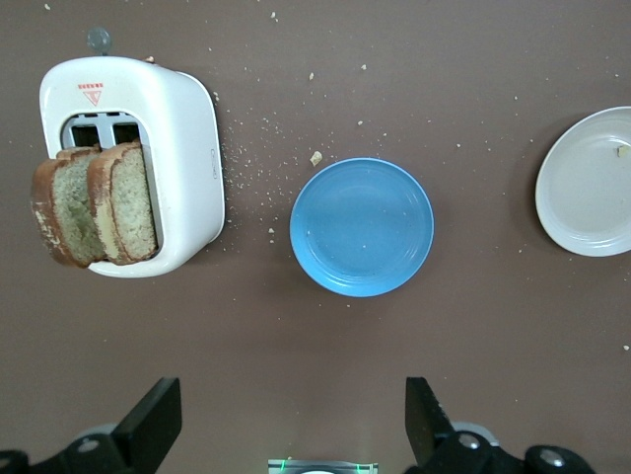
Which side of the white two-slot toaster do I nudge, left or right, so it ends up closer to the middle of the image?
Left.
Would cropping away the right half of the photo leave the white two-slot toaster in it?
Yes.
